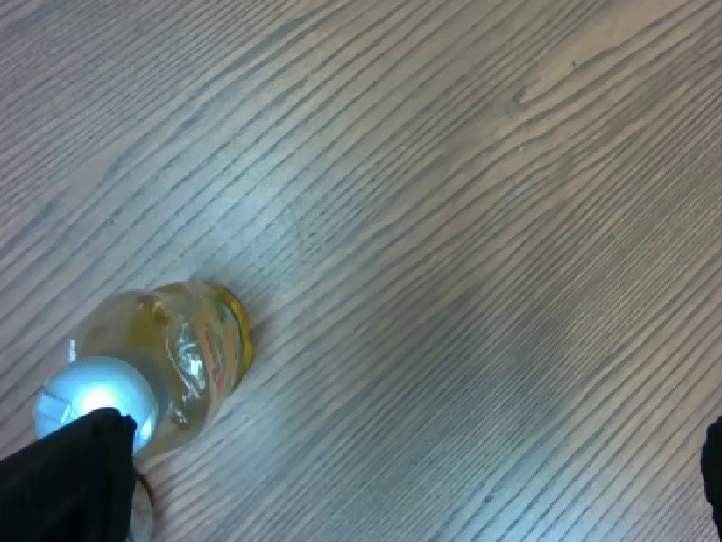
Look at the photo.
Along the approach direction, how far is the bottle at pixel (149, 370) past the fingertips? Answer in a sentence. The forward offset of the bottle at pixel (149, 370) from the gripper's fingertips along the gripper's pointing direction is 6.3 cm.
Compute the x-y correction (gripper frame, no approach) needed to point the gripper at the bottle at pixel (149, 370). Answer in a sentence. In the gripper's frame, pointing the fingers straight at the bottle at pixel (149, 370) calls for a shift of 8.4 cm left and 3.6 cm down.
